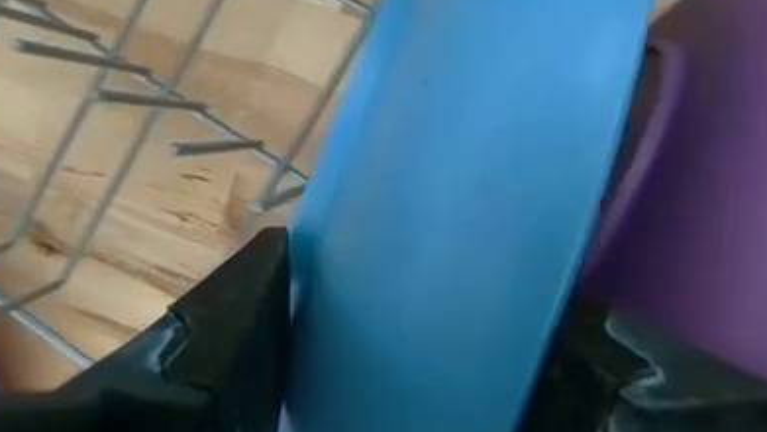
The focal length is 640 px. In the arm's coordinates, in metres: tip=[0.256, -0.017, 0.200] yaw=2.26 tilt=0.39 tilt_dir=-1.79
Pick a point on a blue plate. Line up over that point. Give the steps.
Blue plate: pixel (446, 222)
Going straight down, the gripper lands at: (378, 250)
Offset right in the picture: about 0.012 m
Offset up in the picture: about 0.010 m
Picture right, in the arm's axes = (cos(yaw), sin(yaw)) = (cos(2.26), sin(2.26)) = (-0.636, 0.772)
Picture up, in the arm's axes = (-sin(yaw), cos(yaw)) = (-0.772, -0.636)
Move = offset right * picture right + offset up * picture up = 0.012 * (-0.636, 0.772) + 0.010 * (-0.772, -0.636) = (-0.015, 0.003) m
Goal = tip + move = (0.256, -0.017) + (-0.015, 0.003) = (0.241, -0.014) m
Length of the move = sqrt((-0.015)^2 + 0.003^2) = 0.015 m
Lined up before the move (within 0.02 m)? 0.015 < 0.02, so yes
